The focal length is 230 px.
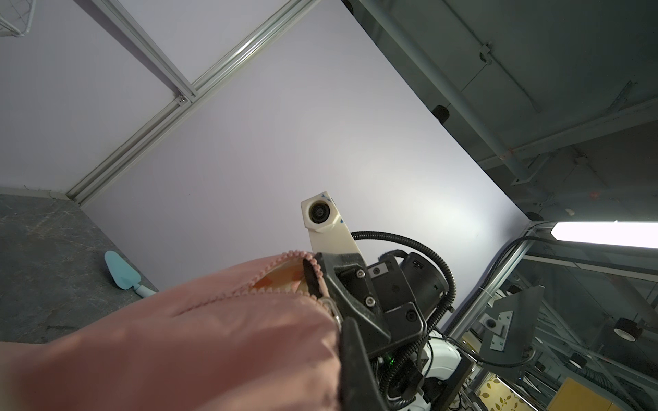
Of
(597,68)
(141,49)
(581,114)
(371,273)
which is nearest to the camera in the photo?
(371,273)

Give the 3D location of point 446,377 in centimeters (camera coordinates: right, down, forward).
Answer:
(20.1, 29.0, 40.8)

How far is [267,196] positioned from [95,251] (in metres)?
0.397

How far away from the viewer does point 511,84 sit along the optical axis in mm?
2363

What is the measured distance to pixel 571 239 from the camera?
2.042 feet

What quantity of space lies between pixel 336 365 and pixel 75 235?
713mm

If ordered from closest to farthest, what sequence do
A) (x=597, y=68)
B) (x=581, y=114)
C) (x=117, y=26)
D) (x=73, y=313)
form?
1. (x=73, y=313)
2. (x=117, y=26)
3. (x=597, y=68)
4. (x=581, y=114)

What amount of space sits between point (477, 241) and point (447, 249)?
113 mm

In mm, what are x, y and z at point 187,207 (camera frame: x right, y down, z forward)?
(-416, 13, 660)

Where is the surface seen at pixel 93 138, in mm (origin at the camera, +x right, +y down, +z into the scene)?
(-573, -142, 549)

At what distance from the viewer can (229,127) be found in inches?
27.19

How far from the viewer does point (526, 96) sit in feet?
7.590

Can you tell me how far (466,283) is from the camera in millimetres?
770

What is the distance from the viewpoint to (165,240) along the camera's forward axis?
645 millimetres

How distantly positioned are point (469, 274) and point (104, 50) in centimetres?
108.0

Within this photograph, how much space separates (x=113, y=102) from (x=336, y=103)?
1.846 ft

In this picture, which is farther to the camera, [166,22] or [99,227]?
[99,227]

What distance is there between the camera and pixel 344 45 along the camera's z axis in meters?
0.756

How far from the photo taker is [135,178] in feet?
2.112

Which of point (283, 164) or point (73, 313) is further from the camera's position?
point (283, 164)

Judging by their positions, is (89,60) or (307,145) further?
(307,145)

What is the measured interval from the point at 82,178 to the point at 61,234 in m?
0.195

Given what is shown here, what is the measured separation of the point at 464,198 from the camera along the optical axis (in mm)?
787
